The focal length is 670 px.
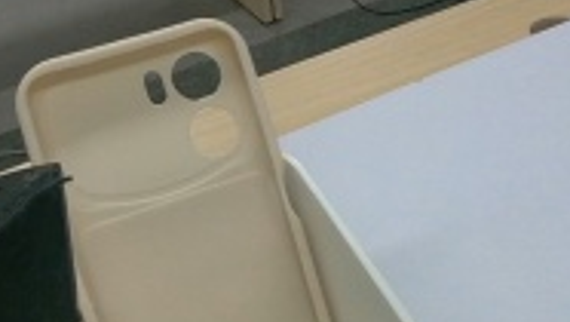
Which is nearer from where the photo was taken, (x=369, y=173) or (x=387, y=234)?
(x=387, y=234)

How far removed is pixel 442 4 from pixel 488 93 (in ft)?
4.719

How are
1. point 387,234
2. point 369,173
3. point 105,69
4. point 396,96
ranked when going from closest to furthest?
point 105,69 → point 387,234 → point 369,173 → point 396,96

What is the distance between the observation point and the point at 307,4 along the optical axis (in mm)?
1874

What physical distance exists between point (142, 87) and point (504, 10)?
398 mm

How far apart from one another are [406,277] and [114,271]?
147 millimetres

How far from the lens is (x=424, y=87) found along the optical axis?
1.450ft

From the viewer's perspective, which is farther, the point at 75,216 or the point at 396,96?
the point at 396,96

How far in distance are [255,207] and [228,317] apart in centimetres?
4.1

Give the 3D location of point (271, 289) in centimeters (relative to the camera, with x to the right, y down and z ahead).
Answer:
(-0.5, 4.8, 24.8)

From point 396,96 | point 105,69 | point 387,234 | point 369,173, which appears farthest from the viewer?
point 396,96

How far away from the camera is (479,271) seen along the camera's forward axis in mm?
321

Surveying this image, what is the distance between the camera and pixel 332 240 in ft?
0.741

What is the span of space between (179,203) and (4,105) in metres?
1.583

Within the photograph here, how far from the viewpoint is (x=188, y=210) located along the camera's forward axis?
0.243 m

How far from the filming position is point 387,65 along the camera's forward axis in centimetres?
49.9

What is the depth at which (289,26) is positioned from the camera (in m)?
1.795

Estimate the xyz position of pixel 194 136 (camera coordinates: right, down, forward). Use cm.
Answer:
(-3.3, -0.9, 24.3)

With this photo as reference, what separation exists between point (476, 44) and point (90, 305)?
1.238 feet

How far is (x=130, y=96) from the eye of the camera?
23.6 cm

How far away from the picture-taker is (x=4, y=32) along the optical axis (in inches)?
77.80

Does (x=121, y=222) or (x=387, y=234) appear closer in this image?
(x=121, y=222)

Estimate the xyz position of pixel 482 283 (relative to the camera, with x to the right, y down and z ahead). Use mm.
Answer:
(95, 59, 315)
